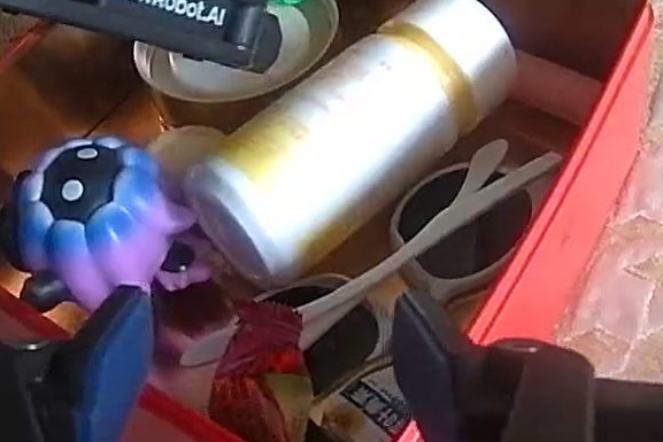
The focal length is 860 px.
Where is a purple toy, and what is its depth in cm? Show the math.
Position in the image: (92, 224)
Edges: (3, 248), (171, 201)
Size in the image = sqrt((171 - 3)^2 + (248 - 201)^2) = 174 px
Physical size: about 5.1 cm
Distance = focal length * physical size / size in the image = 860 * 5.1 / 174 = 25.2 cm
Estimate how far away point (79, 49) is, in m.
0.306
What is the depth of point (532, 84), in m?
0.279
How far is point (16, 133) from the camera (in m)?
0.293
